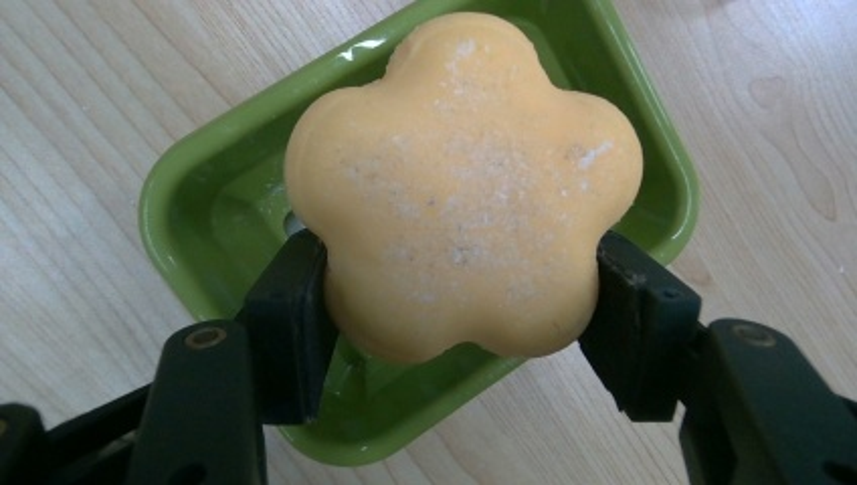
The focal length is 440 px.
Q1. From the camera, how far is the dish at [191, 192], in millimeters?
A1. 105

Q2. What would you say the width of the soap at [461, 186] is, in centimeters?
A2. 5.5

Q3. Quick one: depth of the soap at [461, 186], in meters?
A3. 0.062

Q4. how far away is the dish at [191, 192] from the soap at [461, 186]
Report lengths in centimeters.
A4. 7.5

